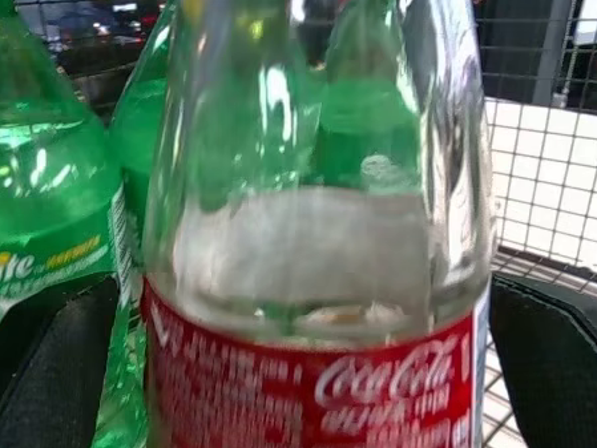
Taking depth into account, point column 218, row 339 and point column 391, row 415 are 24 millimeters apart.
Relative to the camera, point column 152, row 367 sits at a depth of 76 millimeters.
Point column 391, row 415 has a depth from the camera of 65 millimeters.
